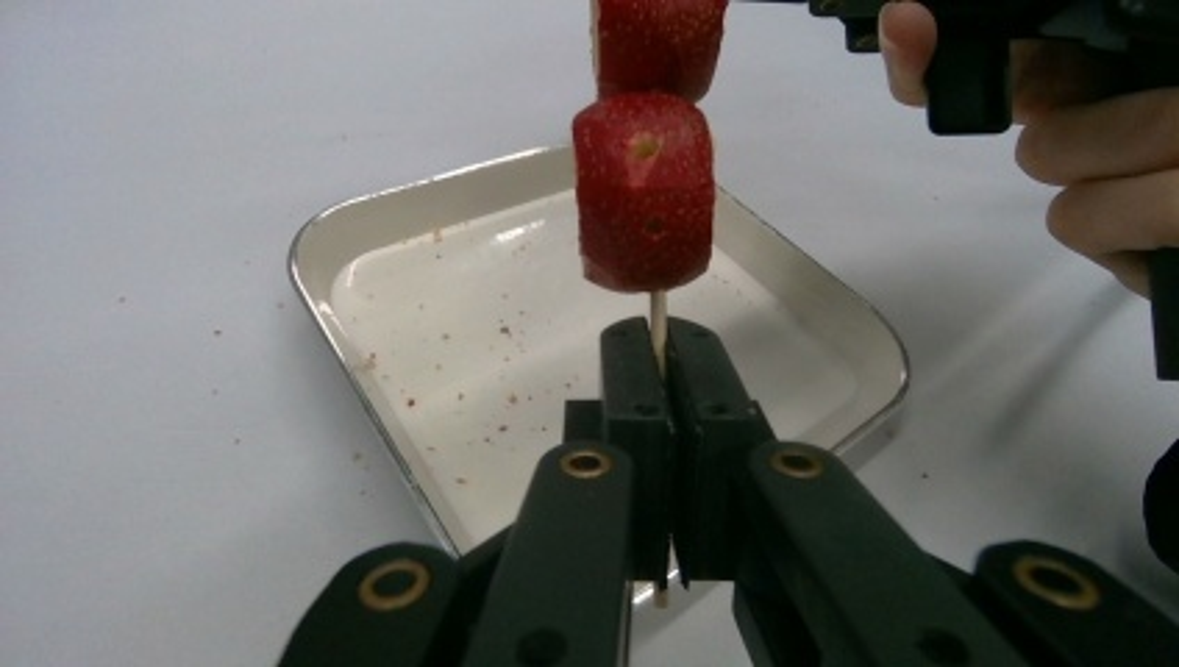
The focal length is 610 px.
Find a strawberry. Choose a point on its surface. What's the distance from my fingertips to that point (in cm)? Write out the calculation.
Where the fingertips would meet: pixel (641, 373), depth: about 11.4 cm
Strawberry: pixel (657, 34), depth: about 8.0 cm
Forward = object depth - fingertip depth = 8.0 - 11.4 = -3.4 cm
Right of the fingertips: about -0.1 cm
Down from the fingertips: about -4.7 cm
Distance = sqrt(forward^2 + right^2 + down^2) = sqrt((-3.4)^2 + (-0.1)^2 + (-4.7)^2) = 5.8 cm
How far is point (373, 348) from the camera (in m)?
0.177
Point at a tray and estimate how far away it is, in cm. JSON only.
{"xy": [460, 312], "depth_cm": 19.1}
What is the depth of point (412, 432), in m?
0.160
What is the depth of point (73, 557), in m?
0.131
